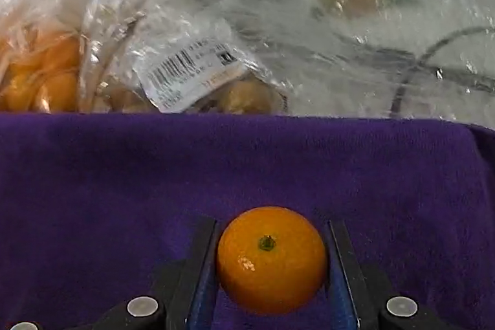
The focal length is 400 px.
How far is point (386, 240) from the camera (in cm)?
15.3
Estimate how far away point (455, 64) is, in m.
0.204
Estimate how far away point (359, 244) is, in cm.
15.5
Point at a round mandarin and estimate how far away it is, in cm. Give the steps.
Pixel: (271, 258)
Opposite edges: (217, 261), (327, 261)
Size in pixels = 327 − 217 = 110 px
Real size ≈ 2.8 cm
Distance from the camera = focal length × real size / size in pixels = 400 × 2.8 / 110 = 10.2 cm
